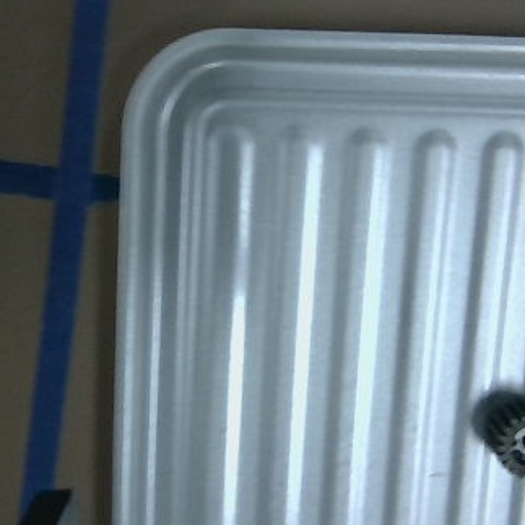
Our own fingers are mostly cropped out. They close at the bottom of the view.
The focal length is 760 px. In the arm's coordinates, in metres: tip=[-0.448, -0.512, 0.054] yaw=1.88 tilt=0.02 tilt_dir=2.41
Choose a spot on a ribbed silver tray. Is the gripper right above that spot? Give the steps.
Ribbed silver tray: at (150, 330)
Where the gripper would land: (285, 409)
Error right in the picture: about -0.038 m
Error up in the picture: about 0.025 m
Picture right, in the arm's axes = (cos(yaw), sin(yaw)) = (cos(1.88), sin(1.88)) = (-0.304, 0.953)
Picture up, in the arm's axes = (-sin(yaw), cos(yaw)) = (-0.953, -0.304)
Move = error right * picture right + error up * picture up = -0.038 * (-0.304, 0.953) + 0.025 * (-0.953, -0.304) = (-0.012, -0.044) m
Goal = tip + move = (-0.448, -0.512) + (-0.012, -0.044) = (-0.460, -0.556) m
Length of the move = sqrt((-0.012)^2 + (-0.044)^2) = 0.046 m
Lined up (within 0.02 m)? 0.046 >= 0.02, so no
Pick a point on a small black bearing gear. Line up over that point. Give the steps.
Small black bearing gear: at (522, 434)
Where the gripper would land: (285, 409)
Error right in the picture: about 0.068 m
Error up in the picture: about -0.009 m
Picture right, in the arm's axes = (cos(yaw), sin(yaw)) = (cos(1.88), sin(1.88)) = (-0.304, 0.953)
Picture up, in the arm's axes = (-sin(yaw), cos(yaw)) = (-0.953, -0.304)
Move = error right * picture right + error up * picture up = 0.068 * (-0.304, 0.953) + (-0.009) * (-0.953, -0.304) = (-0.012, 0.068) m
Goal = tip + move = (-0.448, -0.512) + (-0.012, 0.068) = (-0.460, -0.444) m
Length of the move = sqrt((-0.012)^2 + 0.068^2) = 0.069 m
Lined up already (within 0.02 m)? 0.069 >= 0.02, so no
